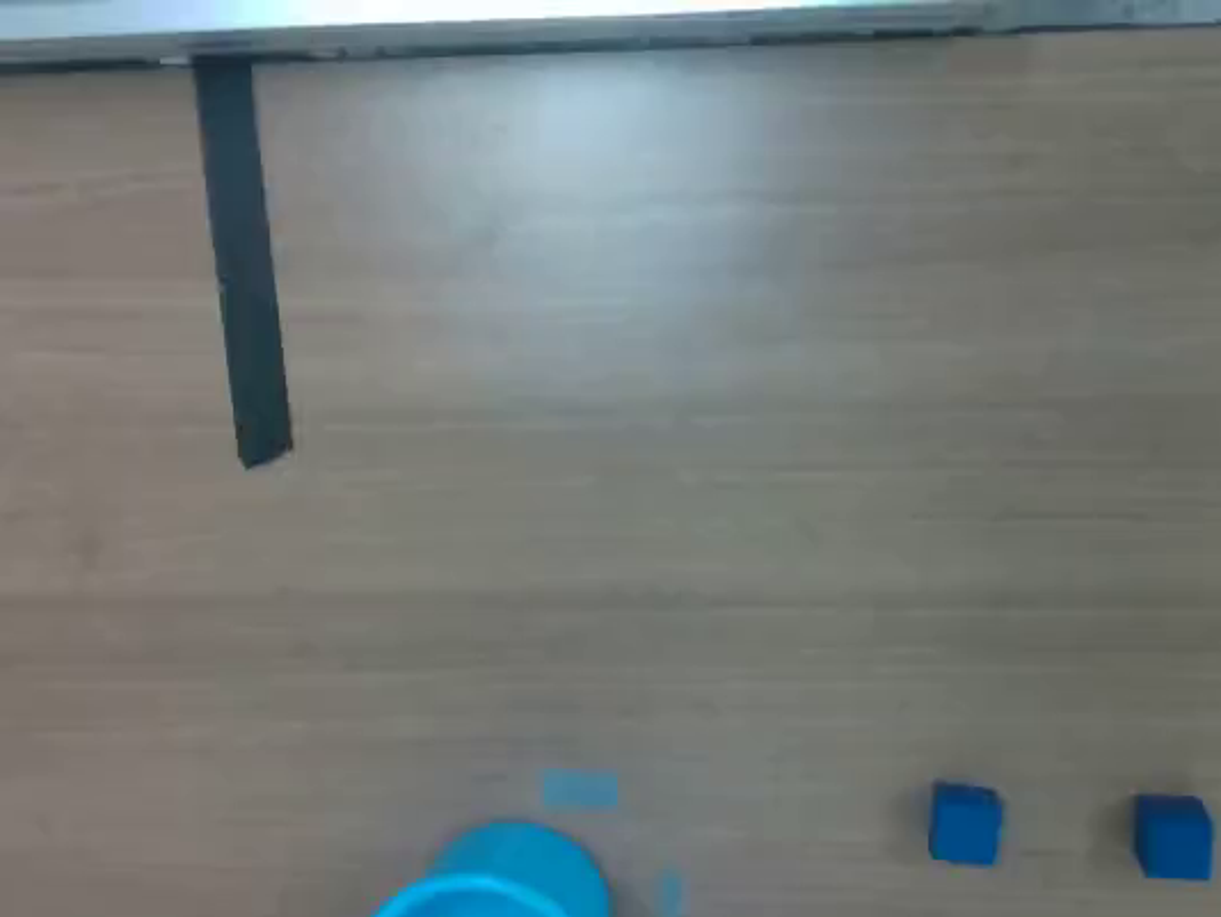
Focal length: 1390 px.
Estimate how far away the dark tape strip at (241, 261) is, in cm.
56.6
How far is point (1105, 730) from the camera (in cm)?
57.9
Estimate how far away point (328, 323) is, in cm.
56.4
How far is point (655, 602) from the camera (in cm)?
58.0
